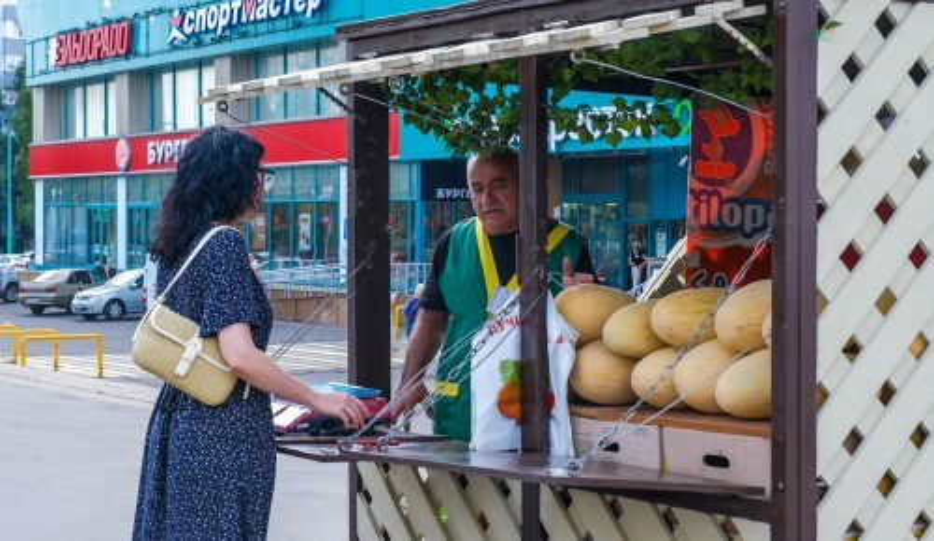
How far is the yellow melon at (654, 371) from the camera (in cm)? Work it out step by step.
Edges: (659, 349), (658, 408)
Physical size ≈ 17.4 cm
Size in the image = √((659 − 658)² + (408 − 349)²) = 59 px
Focal length ≈ 1650 px
Depth = focal length × physical size / size in the image = 1650 × 17.4 / 59 = 486.6 cm
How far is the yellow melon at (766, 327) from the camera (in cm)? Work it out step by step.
Edges: (768, 311), (767, 347)
Physical size ≈ 9.8 cm
Size in the image = √((768 − 767)² + (347 − 311)²) = 36 px
Depth = focal length × physical size / size in the image = 1650 × 9.8 / 36 = 449.2 cm
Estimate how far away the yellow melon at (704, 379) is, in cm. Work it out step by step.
Edges: (716, 339), (698, 410)
Physical size ≈ 20.8 cm
Size in the image = √((716 − 698)² + (410 − 339)²) = 73 px
Depth = focal length × physical size / size in the image = 1650 × 20.8 / 73 = 470.1 cm
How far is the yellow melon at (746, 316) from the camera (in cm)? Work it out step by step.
Edges: (742, 287), (742, 351)
Physical size ≈ 18.1 cm
Size in the image = 351 − 287 = 64 px
Depth = focal length × physical size / size in the image = 1650 × 18.1 / 64 = 466.6 cm
